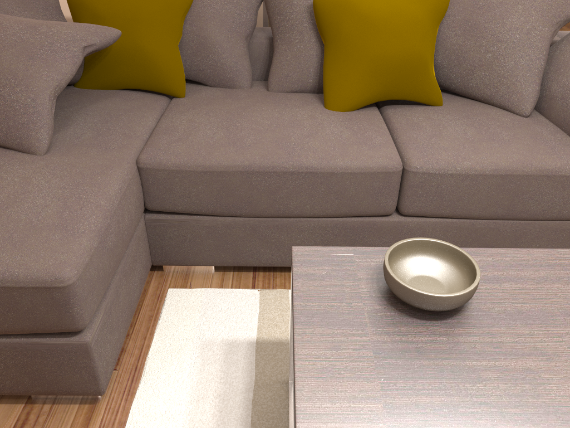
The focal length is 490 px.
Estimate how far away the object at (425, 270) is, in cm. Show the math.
Endpoints: (384, 274), (480, 274)
Real size ≈ 23.0 cm
Size in the image = 480 - 384 = 96 px
Depth = focal length · real size / size in the image = 490 · 23.0 / 96 = 117.4 cm
